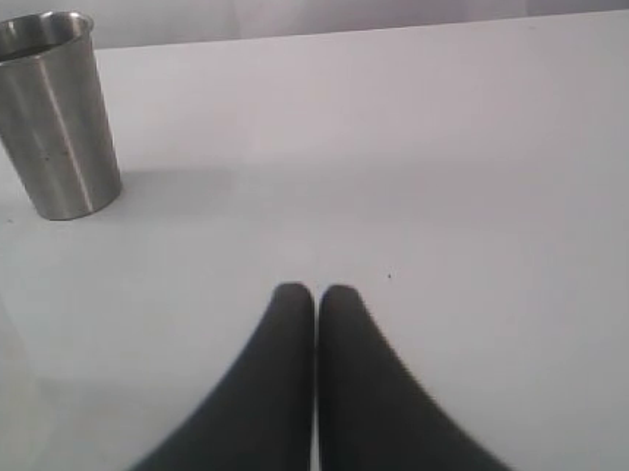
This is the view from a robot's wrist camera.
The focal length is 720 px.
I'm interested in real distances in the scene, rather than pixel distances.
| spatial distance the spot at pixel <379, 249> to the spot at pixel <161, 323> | 5 in |
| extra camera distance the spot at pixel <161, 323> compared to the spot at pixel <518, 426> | 3 in |
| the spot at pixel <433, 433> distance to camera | 3 in |
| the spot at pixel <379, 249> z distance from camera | 16 in |
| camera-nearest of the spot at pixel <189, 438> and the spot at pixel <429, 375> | The spot at pixel <189, 438> |
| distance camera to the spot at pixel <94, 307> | 15 in |
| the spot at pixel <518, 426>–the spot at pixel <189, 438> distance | 9 in |
